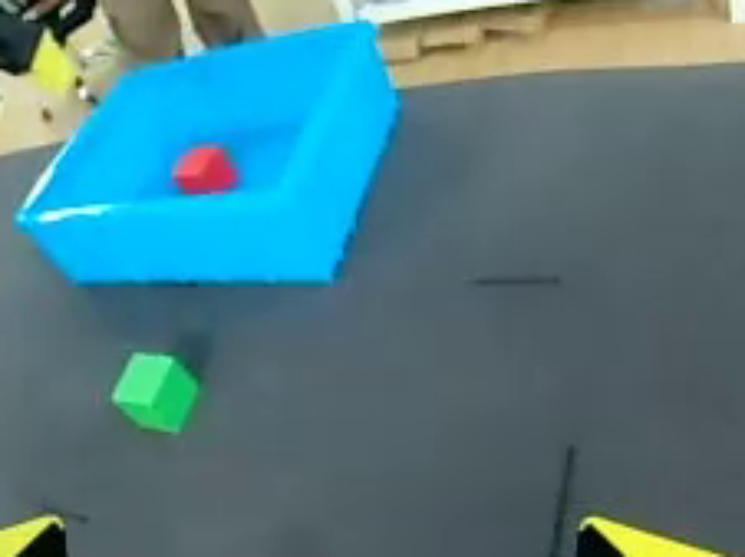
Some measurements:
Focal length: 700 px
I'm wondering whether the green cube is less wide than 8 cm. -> Yep
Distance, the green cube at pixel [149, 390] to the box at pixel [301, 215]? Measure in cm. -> 12.1 cm
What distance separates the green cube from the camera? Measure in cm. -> 35.2 cm
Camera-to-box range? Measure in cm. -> 36.2 cm
